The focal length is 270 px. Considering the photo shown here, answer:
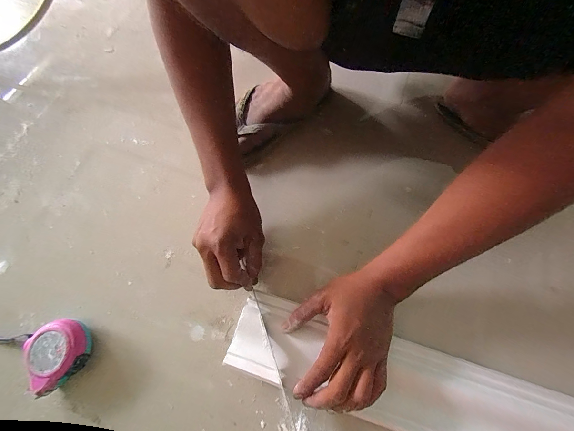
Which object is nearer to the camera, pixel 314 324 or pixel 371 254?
pixel 314 324

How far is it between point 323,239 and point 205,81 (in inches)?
10.20

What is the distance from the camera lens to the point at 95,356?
339 mm

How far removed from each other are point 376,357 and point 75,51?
2.482ft

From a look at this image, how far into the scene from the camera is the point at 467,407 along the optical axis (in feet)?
1.040

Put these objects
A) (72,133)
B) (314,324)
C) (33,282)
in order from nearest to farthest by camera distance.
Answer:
1. (314,324)
2. (33,282)
3. (72,133)

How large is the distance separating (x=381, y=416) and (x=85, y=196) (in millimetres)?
515

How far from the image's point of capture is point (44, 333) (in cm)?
31.9

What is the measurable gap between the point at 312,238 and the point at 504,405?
305 millimetres

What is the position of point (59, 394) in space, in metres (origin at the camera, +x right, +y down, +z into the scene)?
(-0.275, 0.217, 0.325)

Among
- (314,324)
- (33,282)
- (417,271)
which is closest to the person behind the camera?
(417,271)

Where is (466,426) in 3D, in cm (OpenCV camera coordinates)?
(20.6, 24.2, 30.7)

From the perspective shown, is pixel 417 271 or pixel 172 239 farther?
pixel 172 239

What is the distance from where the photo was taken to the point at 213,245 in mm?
298

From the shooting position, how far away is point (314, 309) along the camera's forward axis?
1.047 feet

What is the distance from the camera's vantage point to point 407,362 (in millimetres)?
337

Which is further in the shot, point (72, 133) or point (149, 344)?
point (72, 133)

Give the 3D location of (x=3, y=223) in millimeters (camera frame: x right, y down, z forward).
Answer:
(-432, 13, 409)

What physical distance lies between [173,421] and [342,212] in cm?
34.5

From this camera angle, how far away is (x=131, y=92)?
1.665 ft

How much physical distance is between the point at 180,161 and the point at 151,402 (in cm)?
33.2

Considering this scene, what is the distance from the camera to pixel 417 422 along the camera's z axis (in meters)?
0.311

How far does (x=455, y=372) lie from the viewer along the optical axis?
33.4 centimetres
